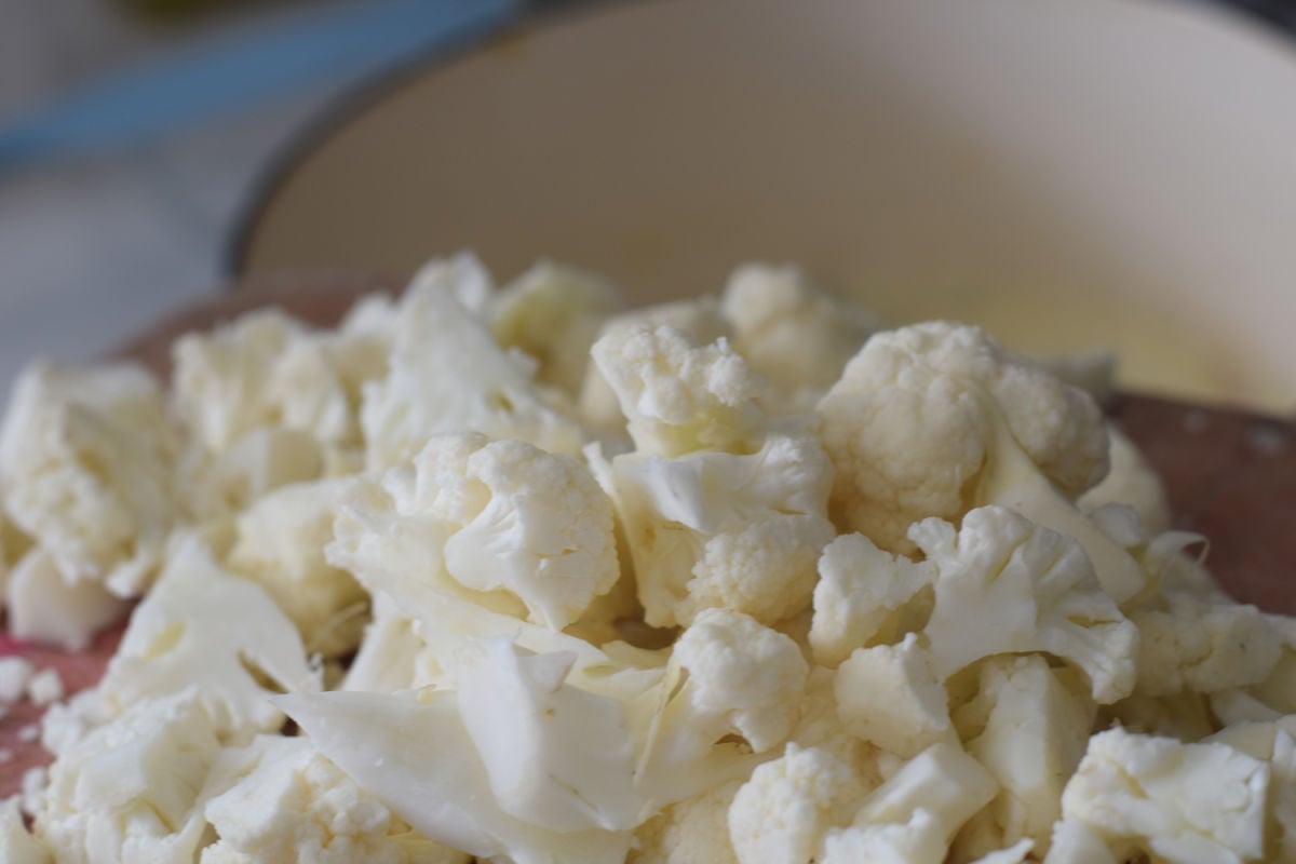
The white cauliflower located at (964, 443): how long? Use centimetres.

4.7 centimetres

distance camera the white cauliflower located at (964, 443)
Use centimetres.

26.8 centimetres

